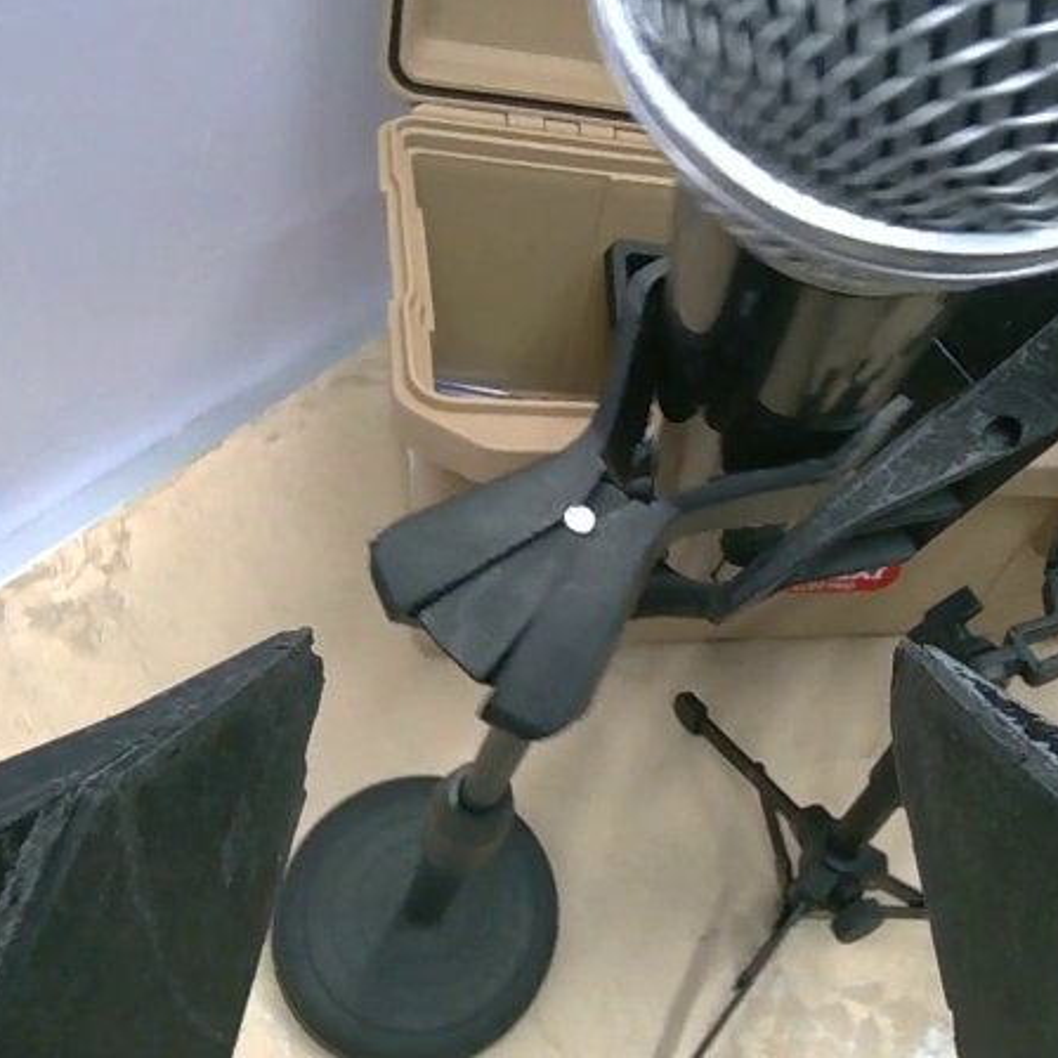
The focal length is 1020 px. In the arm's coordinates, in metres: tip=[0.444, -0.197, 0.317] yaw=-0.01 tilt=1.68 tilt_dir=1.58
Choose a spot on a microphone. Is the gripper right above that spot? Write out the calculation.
Microphone: pixel (934, 100)
Going straight down, the gripper lands: below the image
Gap right in the image ≈ 0.017 m
Gap up in the image ≈ 0.003 m
Image right, in the arm's axes = (cos(yaw), sin(yaw)) = (cos(-0.01), sin(-0.01)) = (1.000, -0.010)
Image up, in the arm's axes = (-sin(yaw), cos(yaw)) = (0.010, 1.000)
Move = gap right · image right + gap up · image up = 0.017 · (1.000, -0.010) + 0.003 · (0.010, 1.000) = (0.017, 0.003) m
New position = tip + move = (0.444, -0.197) + (0.017, 0.003) = (0.461, -0.194) m
Distance to move = √(0.017² + 0.003²) = 0.017 m
Lined up (within 0.02 m)? 0.017 < 0.02, so yes
